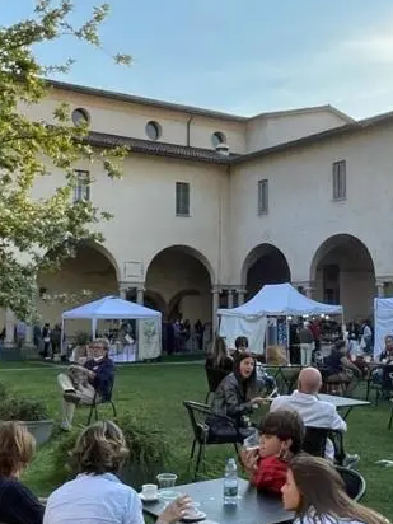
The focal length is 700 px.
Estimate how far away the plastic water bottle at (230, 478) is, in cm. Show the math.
Endpoints: (230, 457), (230, 505)
Actual span ~ 25.4 cm
Apparent span = 505 - 457 = 48 px
Depth = focal length * actual span / apparent span = 700 * 25.4 / 48 = 370.4 cm
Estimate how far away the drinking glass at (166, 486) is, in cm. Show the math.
Endpoints: (166, 472), (166, 500)
Actual span ~ 15.7 cm
Apparent span = 500 - 472 = 28 px
Depth = focal length * actual span / apparent span = 700 * 15.7 / 28 = 392.5 cm
